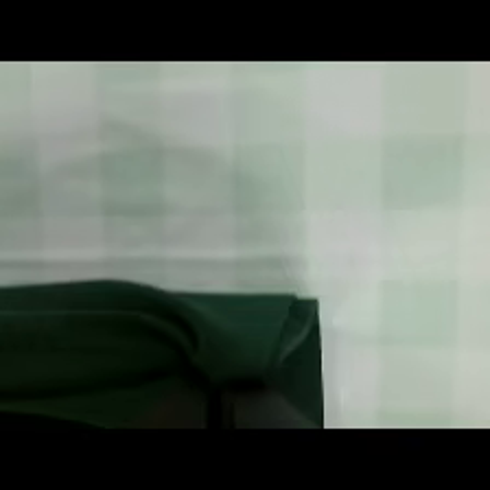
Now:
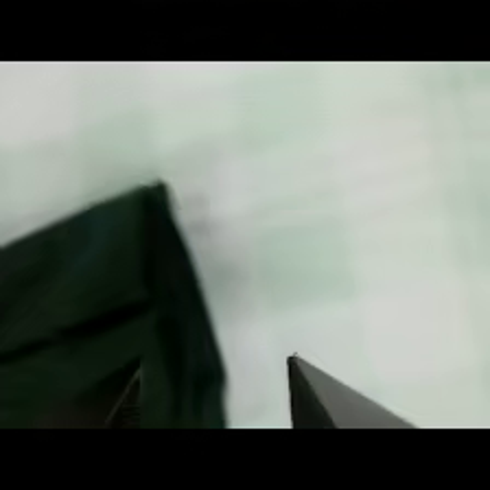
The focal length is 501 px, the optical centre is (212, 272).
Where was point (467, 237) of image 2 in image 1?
out of view
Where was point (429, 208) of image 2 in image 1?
out of view
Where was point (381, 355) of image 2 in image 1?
[442, 395]
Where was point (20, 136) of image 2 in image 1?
[178, 140]
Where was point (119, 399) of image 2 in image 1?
on the gripper
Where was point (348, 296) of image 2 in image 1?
[431, 347]
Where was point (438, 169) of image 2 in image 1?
out of view
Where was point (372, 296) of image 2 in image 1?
[449, 352]
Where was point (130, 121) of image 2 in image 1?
[284, 155]
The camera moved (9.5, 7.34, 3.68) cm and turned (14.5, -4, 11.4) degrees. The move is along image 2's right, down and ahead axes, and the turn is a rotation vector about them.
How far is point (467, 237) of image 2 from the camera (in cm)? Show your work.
In image 1: out of view, so can't triangulate
Depth ≈ 21.1 cm
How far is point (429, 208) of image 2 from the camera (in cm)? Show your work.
In image 1: out of view, so can't triangulate
Depth ≈ 21.5 cm
